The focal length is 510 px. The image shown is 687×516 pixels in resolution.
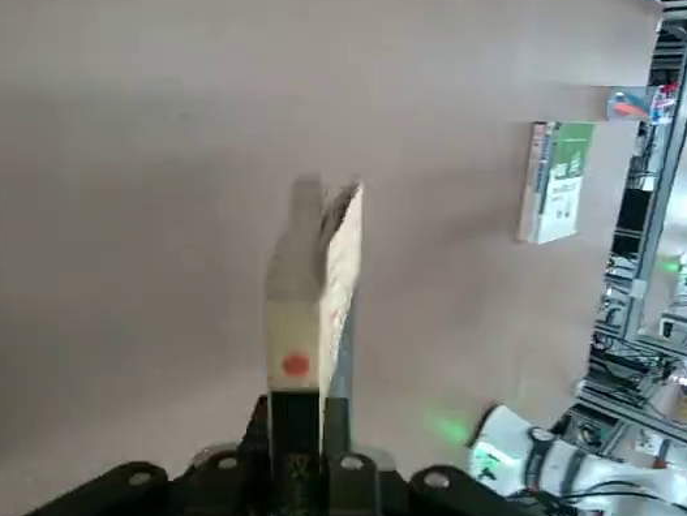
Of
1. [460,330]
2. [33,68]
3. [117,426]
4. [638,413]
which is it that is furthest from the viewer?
[638,413]

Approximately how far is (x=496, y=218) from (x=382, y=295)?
1.079 ft

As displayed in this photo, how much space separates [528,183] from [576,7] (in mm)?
349

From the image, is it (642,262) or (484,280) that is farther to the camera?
(642,262)

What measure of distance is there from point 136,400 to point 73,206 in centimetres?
19.9

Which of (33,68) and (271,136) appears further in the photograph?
(271,136)

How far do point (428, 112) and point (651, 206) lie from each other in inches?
68.72

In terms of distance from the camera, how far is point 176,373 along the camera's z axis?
51.0cm

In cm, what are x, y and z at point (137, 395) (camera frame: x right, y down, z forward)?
(-19.9, 13.3, 48.3)

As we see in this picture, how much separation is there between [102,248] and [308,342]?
0.384m

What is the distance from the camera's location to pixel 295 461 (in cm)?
11.1

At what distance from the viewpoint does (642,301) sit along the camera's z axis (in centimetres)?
215.8

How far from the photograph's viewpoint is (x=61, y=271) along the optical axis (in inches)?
15.92

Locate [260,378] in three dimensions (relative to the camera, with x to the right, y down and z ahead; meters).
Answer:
(-0.099, 0.143, 0.598)

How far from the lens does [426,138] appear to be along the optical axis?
0.725m

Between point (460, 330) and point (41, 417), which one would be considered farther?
point (460, 330)

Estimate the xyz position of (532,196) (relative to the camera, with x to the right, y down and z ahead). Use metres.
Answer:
(0.369, -0.121, 0.997)

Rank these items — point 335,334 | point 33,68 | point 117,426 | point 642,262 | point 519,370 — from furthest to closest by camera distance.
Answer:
point 642,262 → point 519,370 → point 117,426 → point 33,68 → point 335,334

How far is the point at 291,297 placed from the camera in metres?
0.095

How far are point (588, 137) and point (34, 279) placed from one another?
1.033m

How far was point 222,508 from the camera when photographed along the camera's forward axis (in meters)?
0.091

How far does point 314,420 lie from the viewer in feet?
0.348

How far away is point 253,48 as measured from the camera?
0.484 meters
